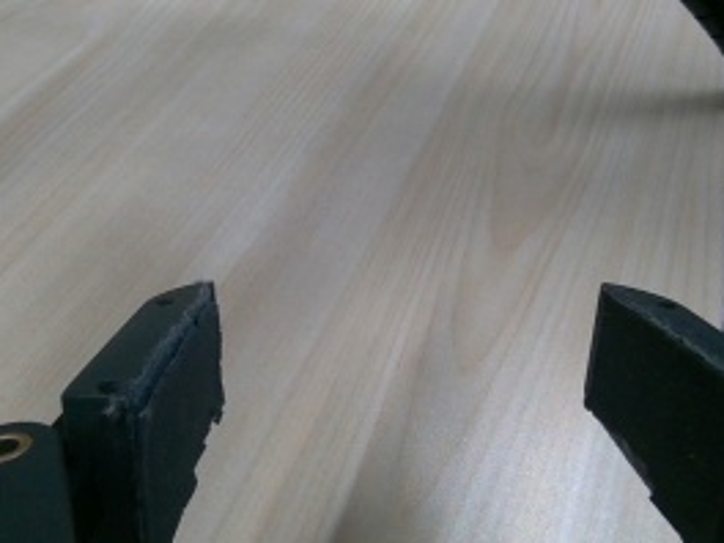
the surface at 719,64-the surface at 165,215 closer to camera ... surface at 165,215
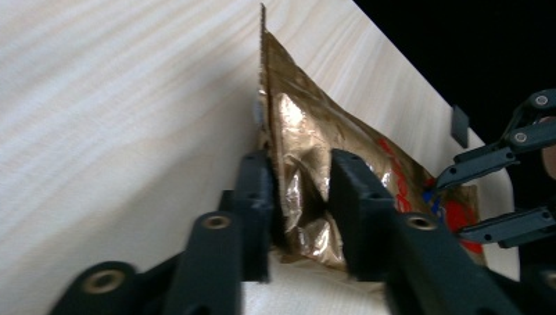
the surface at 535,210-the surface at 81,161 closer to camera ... surface at 81,161
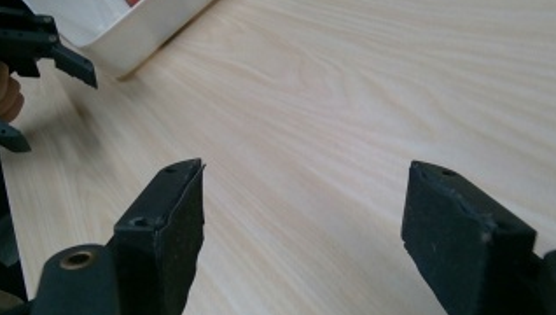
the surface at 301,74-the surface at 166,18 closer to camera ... surface at 301,74
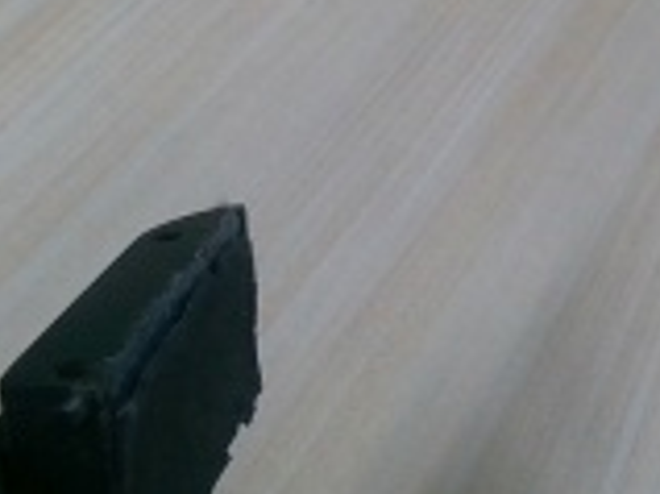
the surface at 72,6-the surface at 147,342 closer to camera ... surface at 147,342
